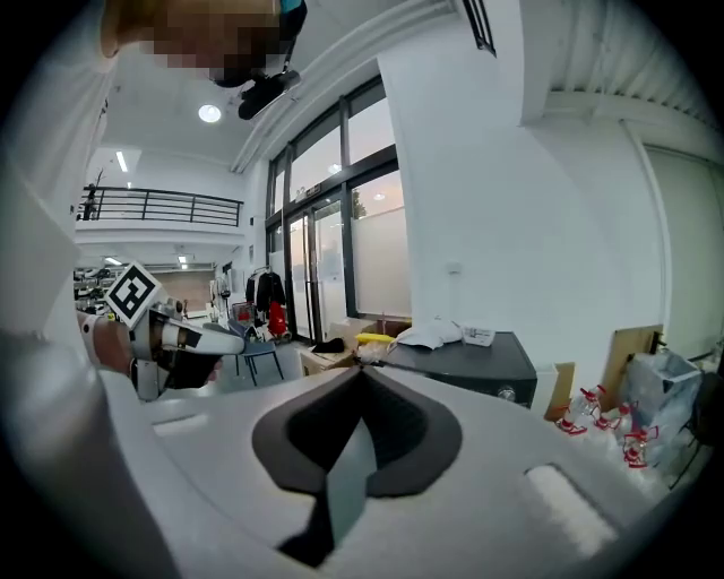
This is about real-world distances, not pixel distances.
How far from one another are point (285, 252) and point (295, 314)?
1224mm

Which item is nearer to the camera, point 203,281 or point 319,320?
point 319,320

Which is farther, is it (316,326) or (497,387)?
(316,326)

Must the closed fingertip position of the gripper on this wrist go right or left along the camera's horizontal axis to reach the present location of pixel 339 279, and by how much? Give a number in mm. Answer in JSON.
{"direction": "left", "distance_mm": 302}

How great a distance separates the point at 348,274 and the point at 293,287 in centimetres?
145.3

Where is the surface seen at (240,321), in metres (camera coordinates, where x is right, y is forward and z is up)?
(-2.320, 2.839, -0.690)

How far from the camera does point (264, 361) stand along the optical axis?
2283 millimetres

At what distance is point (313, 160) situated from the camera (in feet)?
8.744

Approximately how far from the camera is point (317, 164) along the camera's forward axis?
259.9cm

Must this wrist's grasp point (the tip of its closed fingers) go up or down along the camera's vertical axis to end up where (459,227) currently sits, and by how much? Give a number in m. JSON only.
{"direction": "up", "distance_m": 0.510}

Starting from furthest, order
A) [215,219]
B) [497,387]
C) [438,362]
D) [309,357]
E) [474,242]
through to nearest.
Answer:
1. [215,219]
2. [309,357]
3. [474,242]
4. [438,362]
5. [497,387]

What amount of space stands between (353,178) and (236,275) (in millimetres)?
4065

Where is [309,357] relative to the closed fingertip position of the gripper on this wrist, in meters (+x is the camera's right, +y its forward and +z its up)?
(-0.491, 1.411, -0.634)

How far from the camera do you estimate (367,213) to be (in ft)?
6.915

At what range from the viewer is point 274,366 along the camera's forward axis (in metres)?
2.134

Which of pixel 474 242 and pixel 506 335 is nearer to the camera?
pixel 506 335

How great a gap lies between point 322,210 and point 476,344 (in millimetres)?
2637

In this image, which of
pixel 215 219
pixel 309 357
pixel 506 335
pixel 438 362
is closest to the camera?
pixel 438 362

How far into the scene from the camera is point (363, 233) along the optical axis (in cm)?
214.0

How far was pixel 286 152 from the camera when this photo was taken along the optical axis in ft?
10.191

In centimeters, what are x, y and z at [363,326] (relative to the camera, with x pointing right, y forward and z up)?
(1.9, 175.2, -42.3)

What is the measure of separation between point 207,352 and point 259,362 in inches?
106.63

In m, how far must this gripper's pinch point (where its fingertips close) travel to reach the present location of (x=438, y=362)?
0.639

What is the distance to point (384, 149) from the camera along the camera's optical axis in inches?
69.03

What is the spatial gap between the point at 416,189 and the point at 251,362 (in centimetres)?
283.8

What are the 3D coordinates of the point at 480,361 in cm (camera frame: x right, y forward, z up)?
(45.5, 55.1, -29.1)

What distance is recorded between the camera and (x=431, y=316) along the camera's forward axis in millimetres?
1390
